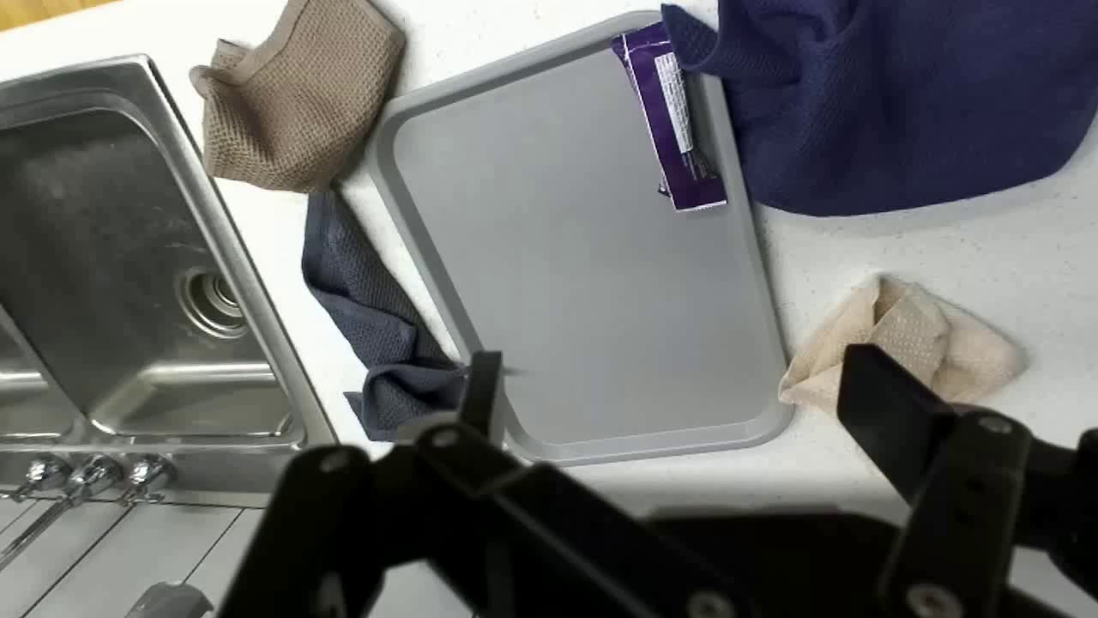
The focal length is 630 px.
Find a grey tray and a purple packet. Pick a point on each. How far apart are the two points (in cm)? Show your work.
Grey tray: at (550, 257), depth ≈ 57.3 cm
Purple packet: at (672, 119), depth ≈ 45.7 cm
Offset across the image ≈ 12.9 cm
Depth offset = 57.3 − 45.7 = 11.6 cm
Distance = √(offset across the image² + depth offset²) = √(12.9² + 11.6²) = 17.3 cm
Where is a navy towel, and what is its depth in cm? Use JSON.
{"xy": [901, 111], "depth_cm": 43.4}
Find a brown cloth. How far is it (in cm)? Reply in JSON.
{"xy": [308, 93], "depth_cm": 51.2}
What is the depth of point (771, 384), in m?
0.59
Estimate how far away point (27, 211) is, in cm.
83.2
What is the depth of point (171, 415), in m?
0.89
